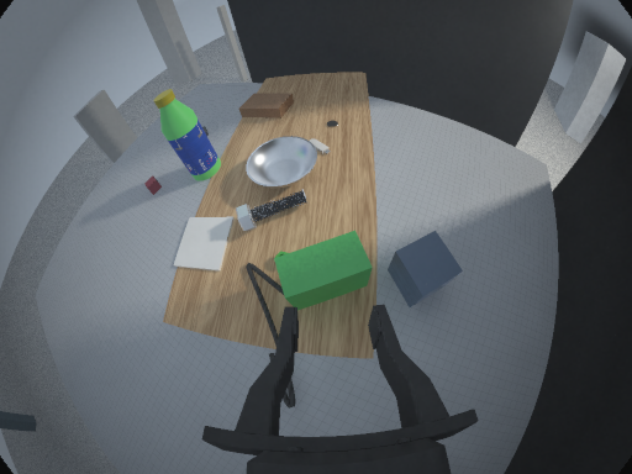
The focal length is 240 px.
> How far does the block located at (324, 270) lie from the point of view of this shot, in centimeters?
20.7 centimeters
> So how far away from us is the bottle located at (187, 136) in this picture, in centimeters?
28.7 centimeters
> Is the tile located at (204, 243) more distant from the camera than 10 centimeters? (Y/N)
Y
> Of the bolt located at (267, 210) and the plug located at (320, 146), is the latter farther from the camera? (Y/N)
Y
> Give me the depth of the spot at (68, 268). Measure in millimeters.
326 millimeters
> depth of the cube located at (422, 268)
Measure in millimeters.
205 millimeters
